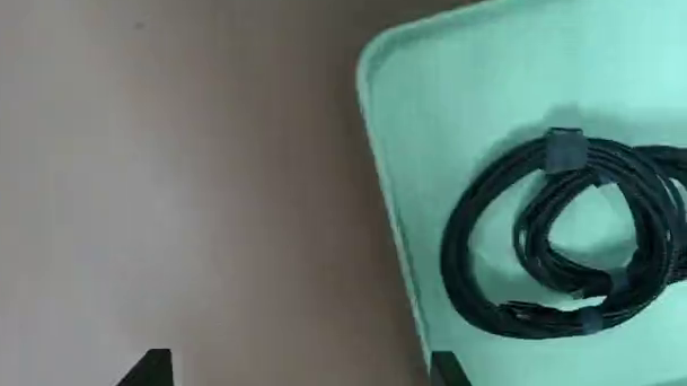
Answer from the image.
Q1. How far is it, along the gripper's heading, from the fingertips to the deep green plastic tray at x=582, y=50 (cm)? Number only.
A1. 18

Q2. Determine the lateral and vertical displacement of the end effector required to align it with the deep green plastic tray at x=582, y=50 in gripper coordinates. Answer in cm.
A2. 19 right; 15 up

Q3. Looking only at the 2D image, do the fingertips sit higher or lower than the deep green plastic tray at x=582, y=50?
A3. lower

